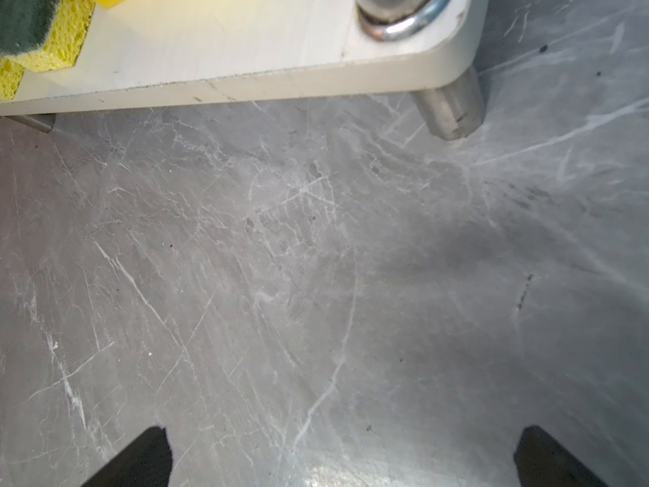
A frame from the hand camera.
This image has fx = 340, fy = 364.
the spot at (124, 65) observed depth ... 18.7 centimeters
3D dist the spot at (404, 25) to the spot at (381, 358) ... 11.7 centimeters
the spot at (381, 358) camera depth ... 15.0 centimeters
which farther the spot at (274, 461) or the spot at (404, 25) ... The spot at (274, 461)
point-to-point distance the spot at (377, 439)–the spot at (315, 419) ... 3.2 centimeters
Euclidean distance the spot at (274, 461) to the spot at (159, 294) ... 13.4 centimeters
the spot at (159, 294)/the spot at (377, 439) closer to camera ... The spot at (377, 439)
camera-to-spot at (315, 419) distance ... 16.2 centimeters
